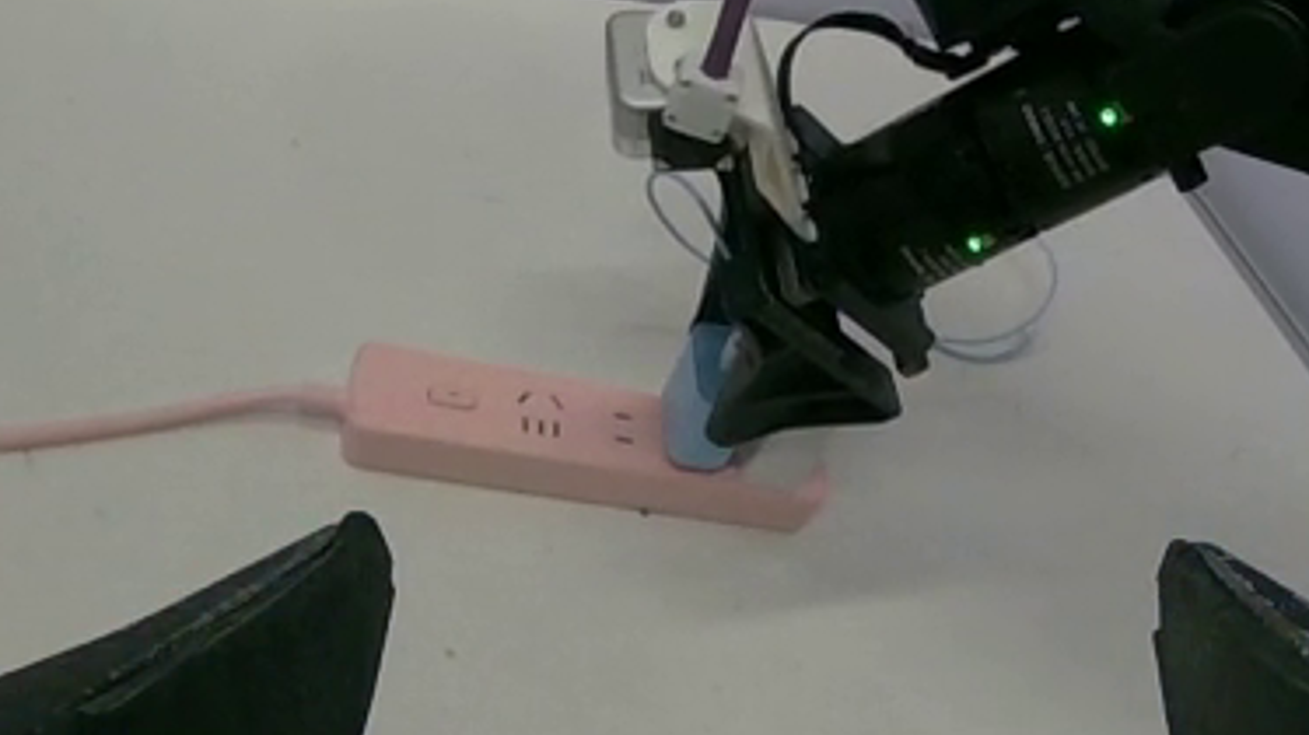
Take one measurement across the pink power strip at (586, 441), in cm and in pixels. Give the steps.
Actual span ~ 4.8 cm
Edge pixels: (578, 498), (595, 383)
Apparent span = sqrt((595 - 578)**2 + (498 - 383)**2) = 116 px
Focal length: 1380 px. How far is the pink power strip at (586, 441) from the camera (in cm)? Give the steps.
Distance from the camera = focal length * actual span / apparent span = 1380 * 4.8 / 116 = 57.1 cm
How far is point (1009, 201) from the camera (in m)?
0.443
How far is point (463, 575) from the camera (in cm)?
52.6
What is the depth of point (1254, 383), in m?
0.859
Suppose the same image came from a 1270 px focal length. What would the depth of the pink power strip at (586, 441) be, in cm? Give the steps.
Distance from the camera = focal length * actual span / apparent span = 1270 * 4.8 / 116 = 52.6 cm
